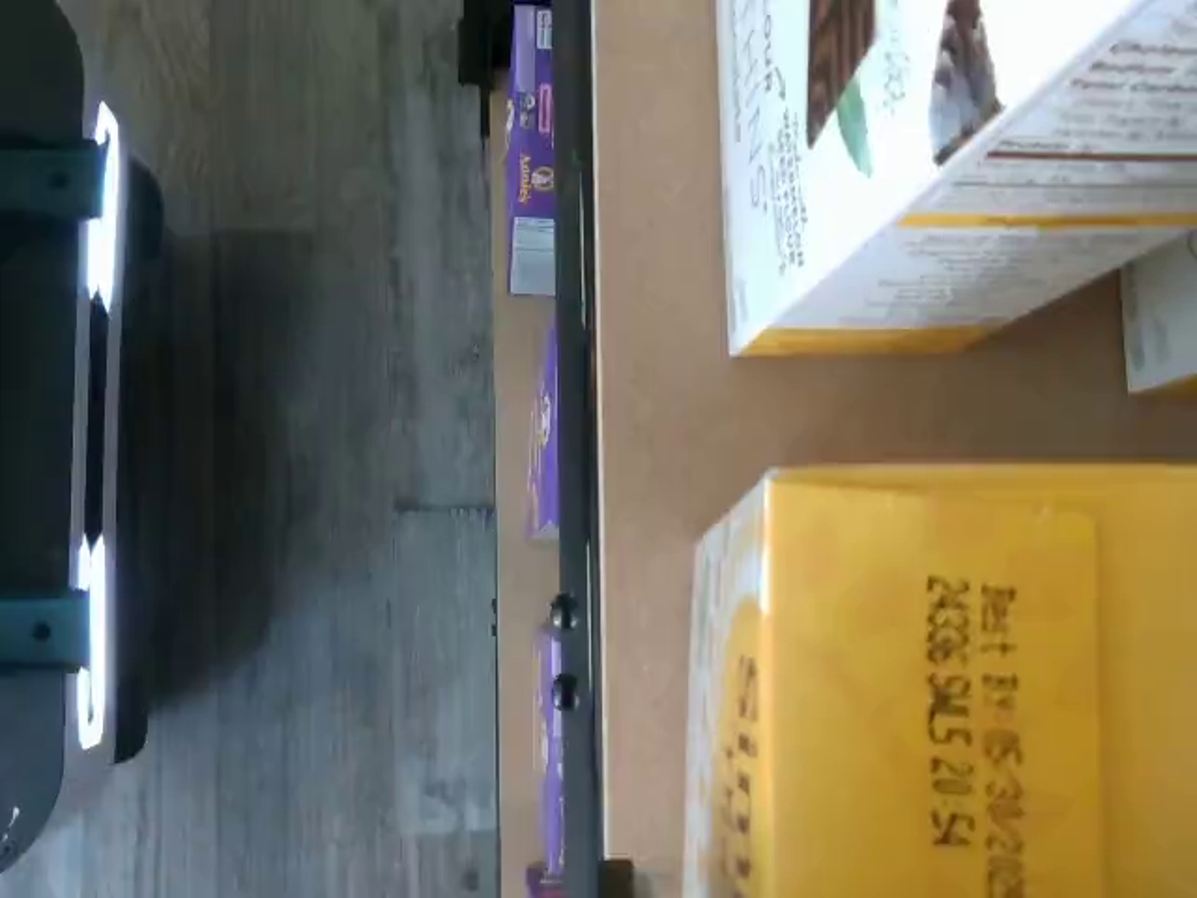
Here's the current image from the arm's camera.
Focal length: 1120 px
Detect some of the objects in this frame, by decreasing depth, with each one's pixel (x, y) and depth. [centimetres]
purple box: [543, 481]; 75.1 cm
purple box: [548, 648]; 73.5 cm
purple box: [530, 107]; 73.4 cm
white and yellow box: [1158, 289]; 25.2 cm
white and yellow box: [911, 174]; 15.0 cm

